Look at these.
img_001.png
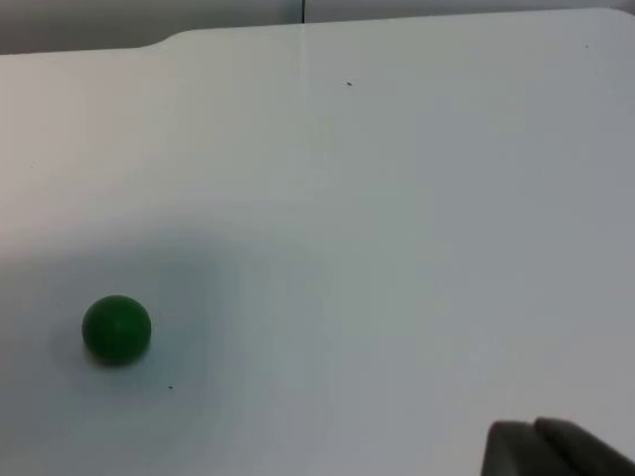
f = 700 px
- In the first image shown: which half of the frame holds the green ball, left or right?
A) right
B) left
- B
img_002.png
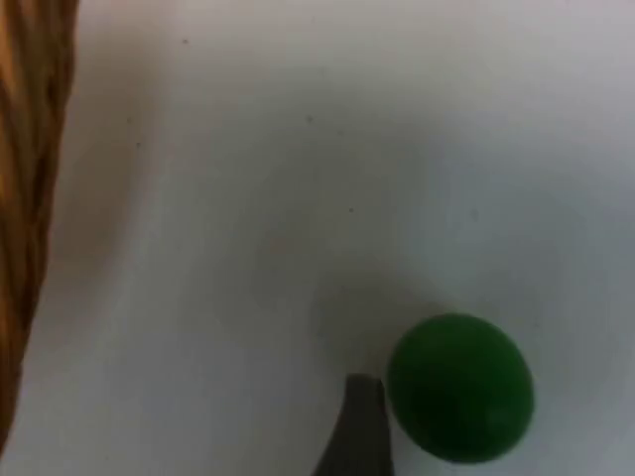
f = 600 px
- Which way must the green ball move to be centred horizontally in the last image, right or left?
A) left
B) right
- A
